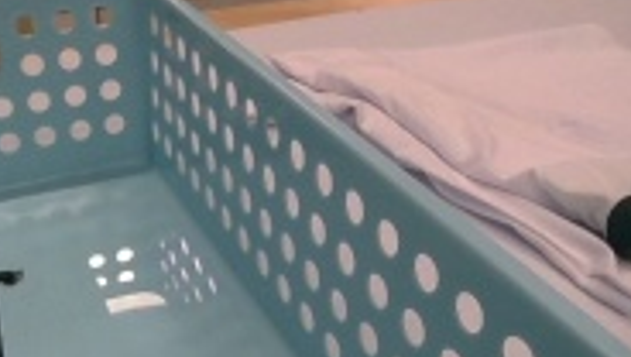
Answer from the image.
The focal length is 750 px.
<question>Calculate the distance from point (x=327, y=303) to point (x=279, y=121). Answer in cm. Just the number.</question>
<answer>5.4</answer>
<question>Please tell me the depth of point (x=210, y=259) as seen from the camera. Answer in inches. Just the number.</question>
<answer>10.9</answer>
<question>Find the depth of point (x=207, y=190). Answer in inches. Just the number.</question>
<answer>11.0</answer>
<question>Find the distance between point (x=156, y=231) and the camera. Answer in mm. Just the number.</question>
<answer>293</answer>
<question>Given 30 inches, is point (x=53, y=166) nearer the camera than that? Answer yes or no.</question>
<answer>yes</answer>
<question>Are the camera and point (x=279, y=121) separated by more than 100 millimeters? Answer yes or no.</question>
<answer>yes</answer>
